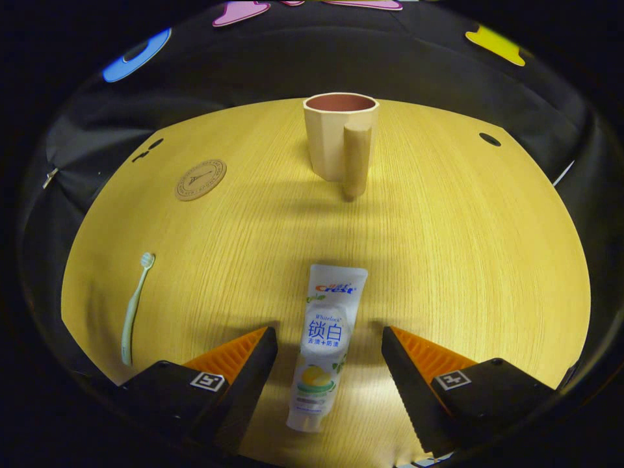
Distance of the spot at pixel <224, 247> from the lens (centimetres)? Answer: Roughly 21.0 centimetres.
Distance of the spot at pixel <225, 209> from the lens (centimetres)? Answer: Roughly 23.9 centimetres.
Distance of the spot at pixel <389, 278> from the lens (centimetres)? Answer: Roughly 17.1 centimetres.
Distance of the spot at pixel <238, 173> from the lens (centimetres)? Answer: Roughly 27.2 centimetres.
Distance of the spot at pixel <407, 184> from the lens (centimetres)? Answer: Roughly 22.5 centimetres.
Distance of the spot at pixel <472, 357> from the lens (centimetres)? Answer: Roughly 11.4 centimetres.
